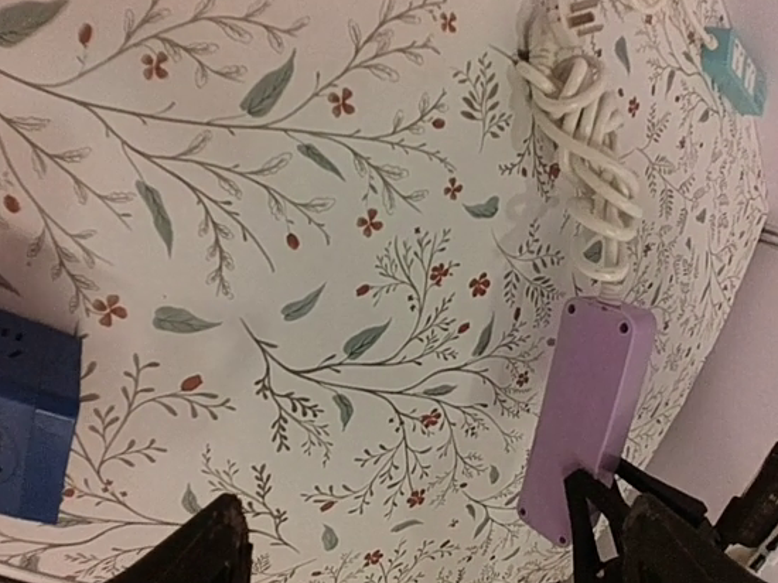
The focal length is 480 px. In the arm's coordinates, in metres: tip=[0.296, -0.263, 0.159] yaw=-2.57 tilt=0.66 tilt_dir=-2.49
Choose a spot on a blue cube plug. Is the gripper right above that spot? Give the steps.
Blue cube plug: at (31, 358)
Where the gripper would land: (226, 293)
Error right in the image: about -0.088 m
Error up in the image: about 0.009 m (measured parallel to the ground, though from here the point appears below the landing spot)
Image right, in the arm's axes = (cos(yaw), sin(yaw)) = (cos(-2.57), sin(-2.57)) = (-0.841, -0.541)
Image up, in the arm's axes = (-sin(yaw), cos(yaw)) = (0.541, -0.841)
Move = error right * image right + error up * image up = -0.088 * (-0.841, -0.541) + 0.009 * (0.541, -0.841) = (0.079, 0.040) m
New position = tip + move = (0.296, -0.263) + (0.079, 0.040) = (0.375, -0.223) m
Length of the move = sqrt(0.079^2 + 0.040^2) = 0.089 m
Lined up (within 0.02 m)? 0.089 >= 0.02, so no
